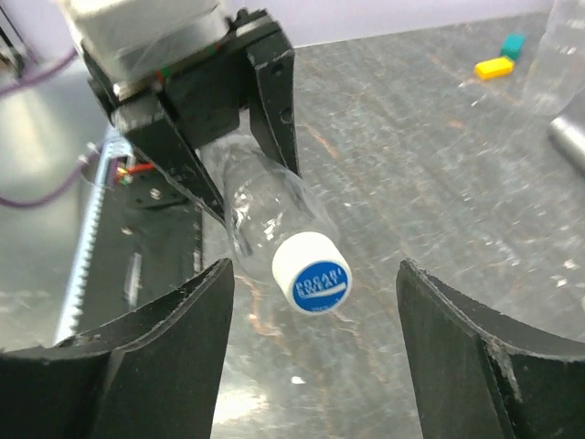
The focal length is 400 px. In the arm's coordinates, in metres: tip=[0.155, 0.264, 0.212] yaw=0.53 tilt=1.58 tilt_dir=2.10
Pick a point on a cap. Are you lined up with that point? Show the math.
Cap: pixel (312, 272)
Spot straight below the gripper: (318, 286)
Offset right in the picture ≈ -0.002 m
Offset up in the picture ≈ 0.004 m
Picture right, in the arm's axes = (cos(yaw), sin(yaw)) = (cos(0.53), sin(0.53)) = (0.863, 0.506)
Picture up, in the arm's axes = (-sin(yaw), cos(yaw)) = (-0.506, 0.863)
Move = offset right × picture right + offset up × picture up = -0.002 × (0.863, 0.506) + 0.004 × (-0.506, 0.863) = (-0.004, 0.002) m
New position = tip + move = (0.155, 0.264) + (-0.004, 0.002) = (0.151, 0.266) m
Distance to move = √((-0.004)² + 0.002²) = 0.004 m
Lined up (within 0.02 m)? 0.004 < 0.02, so yes
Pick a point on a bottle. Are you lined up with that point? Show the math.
Bottle: pixel (282, 230)
Spot straight below the gripper: (318, 286)
Offset right in the picture ≈ -0.017 m
Offset up in the picture ≈ 0.031 m
Picture right, in the arm's axes = (cos(yaw), sin(yaw)) = (cos(0.53), sin(0.53)) = (0.863, 0.506)
Picture up, in the arm's axes = (-sin(yaw), cos(yaw)) = (-0.506, 0.863)
Move = offset right × picture right + offset up × picture up = -0.017 × (0.863, 0.506) + 0.031 × (-0.506, 0.863) = (-0.030, 0.018) m
New position = tip + move = (0.155, 0.264) + (-0.030, 0.018) = (0.125, 0.282) m
Distance to move = √((-0.030)² + 0.018²) = 0.035 m
Lined up (within 0.02 m)? 0.035 ≥ 0.02, so no
